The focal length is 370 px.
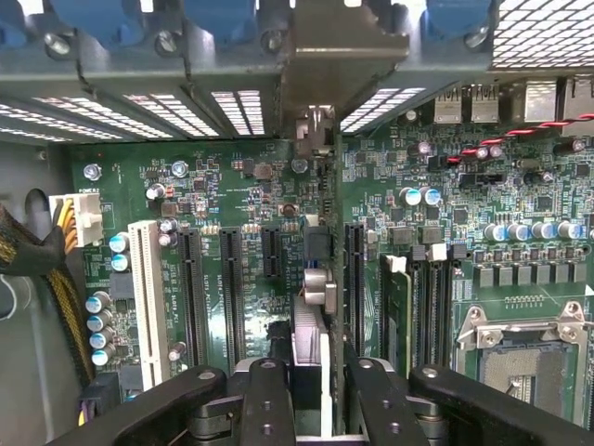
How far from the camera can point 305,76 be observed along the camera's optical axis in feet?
0.252

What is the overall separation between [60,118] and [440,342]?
0.197 meters

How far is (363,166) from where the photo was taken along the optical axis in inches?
7.27

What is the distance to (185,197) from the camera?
0.181 meters

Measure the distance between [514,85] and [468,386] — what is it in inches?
5.31

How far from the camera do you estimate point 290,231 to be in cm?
18.6

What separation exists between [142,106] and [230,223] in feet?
0.302

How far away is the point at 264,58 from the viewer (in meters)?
0.072

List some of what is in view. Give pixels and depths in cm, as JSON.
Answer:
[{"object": "motherboard", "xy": [232, 186], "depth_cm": 18.2}]

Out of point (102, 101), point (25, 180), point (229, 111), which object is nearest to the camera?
point (102, 101)

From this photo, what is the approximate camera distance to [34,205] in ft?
0.531

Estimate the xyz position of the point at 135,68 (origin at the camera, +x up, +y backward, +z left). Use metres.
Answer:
(0.031, -0.071, 0.031)

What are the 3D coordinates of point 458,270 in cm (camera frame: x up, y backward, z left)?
(-2.3, -19.4, -8.6)

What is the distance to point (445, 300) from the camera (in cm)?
19.3

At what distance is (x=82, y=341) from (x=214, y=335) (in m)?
0.065

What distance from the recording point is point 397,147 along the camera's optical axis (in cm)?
18.5

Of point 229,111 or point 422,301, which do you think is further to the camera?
point 422,301
